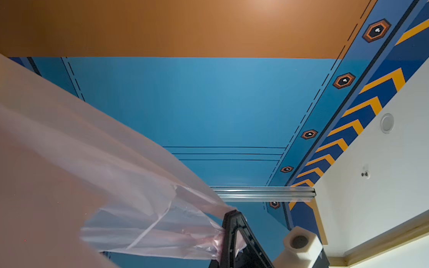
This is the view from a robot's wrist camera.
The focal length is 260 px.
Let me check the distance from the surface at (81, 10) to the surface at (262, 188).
approximately 81.6 centimetres

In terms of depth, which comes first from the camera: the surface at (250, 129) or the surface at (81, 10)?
the surface at (81, 10)

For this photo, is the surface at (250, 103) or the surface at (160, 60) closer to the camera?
the surface at (160, 60)

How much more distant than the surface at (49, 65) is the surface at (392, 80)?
approximately 8.6 centimetres

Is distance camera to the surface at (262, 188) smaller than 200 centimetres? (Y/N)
Y

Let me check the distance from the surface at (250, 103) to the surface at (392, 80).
approximately 30.7 centimetres

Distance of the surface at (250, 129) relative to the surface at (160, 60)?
approximately 32.2 centimetres

